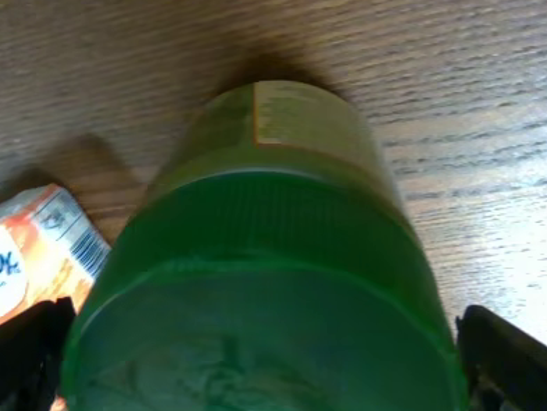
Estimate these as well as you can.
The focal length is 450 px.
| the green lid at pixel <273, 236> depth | 7.0cm. |
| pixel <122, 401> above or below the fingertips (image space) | Below. |
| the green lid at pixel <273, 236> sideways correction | Right: 0.3cm. |
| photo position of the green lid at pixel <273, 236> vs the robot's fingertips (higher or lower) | Higher. |
